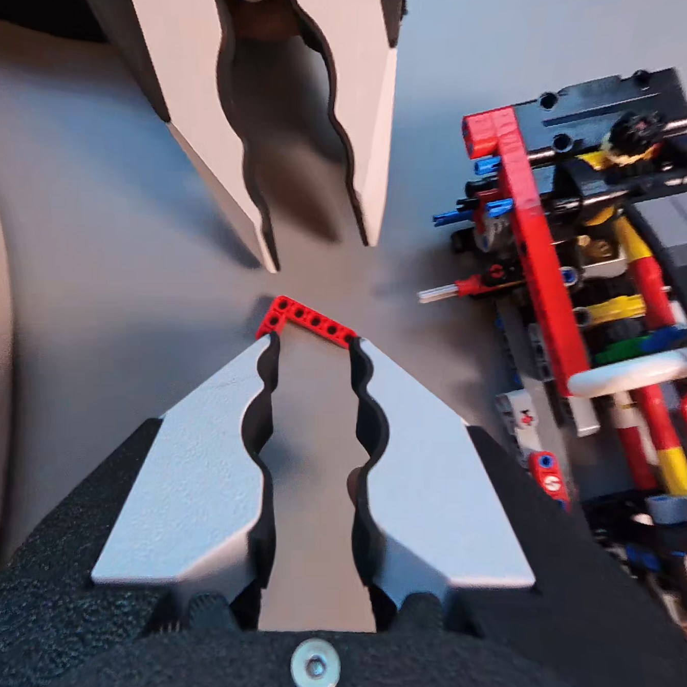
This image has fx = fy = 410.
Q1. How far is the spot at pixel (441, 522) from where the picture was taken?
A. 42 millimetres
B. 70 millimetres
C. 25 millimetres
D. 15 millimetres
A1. B

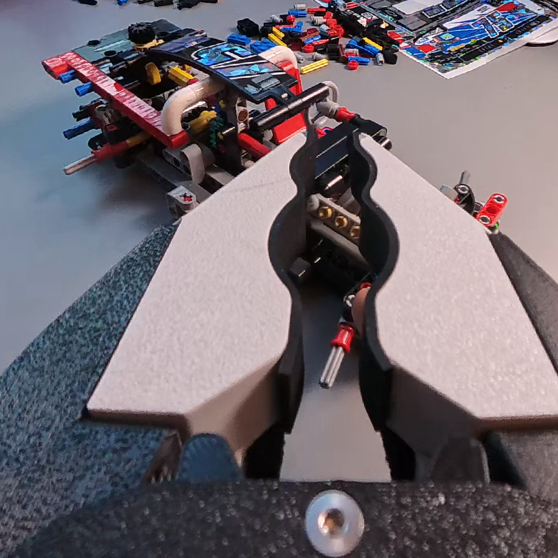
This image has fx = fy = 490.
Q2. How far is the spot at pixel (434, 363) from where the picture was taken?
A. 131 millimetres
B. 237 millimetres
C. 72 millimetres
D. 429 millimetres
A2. C

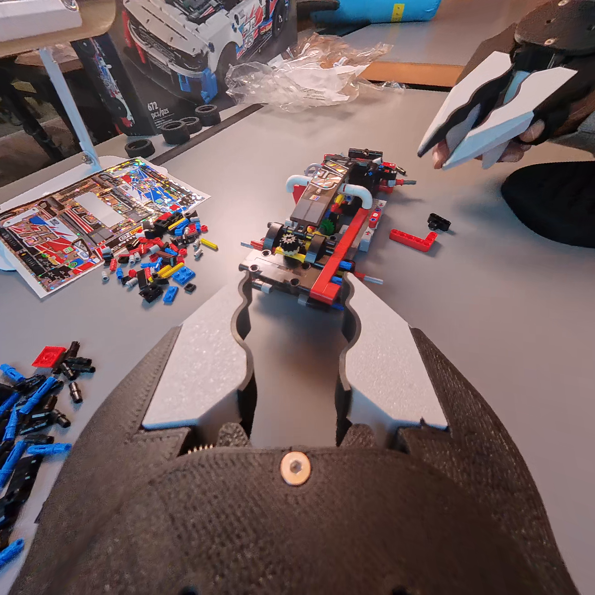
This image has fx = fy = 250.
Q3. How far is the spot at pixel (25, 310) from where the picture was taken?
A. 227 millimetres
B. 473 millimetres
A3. A

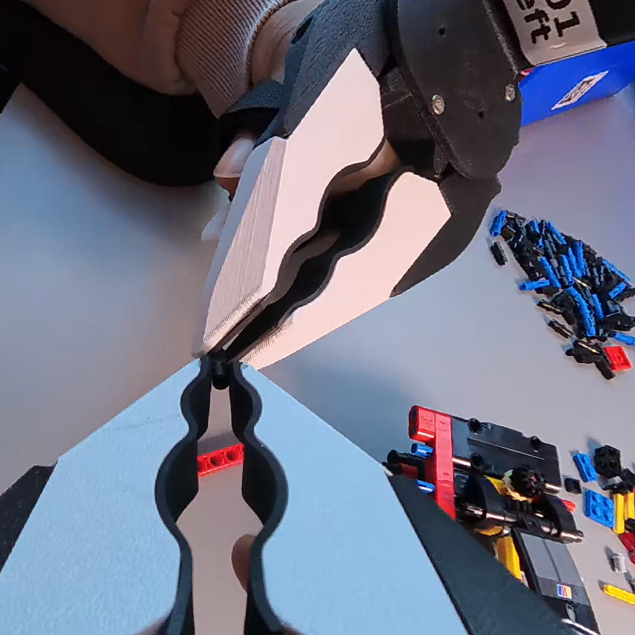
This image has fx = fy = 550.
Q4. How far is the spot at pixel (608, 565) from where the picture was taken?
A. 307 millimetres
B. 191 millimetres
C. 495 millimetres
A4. A

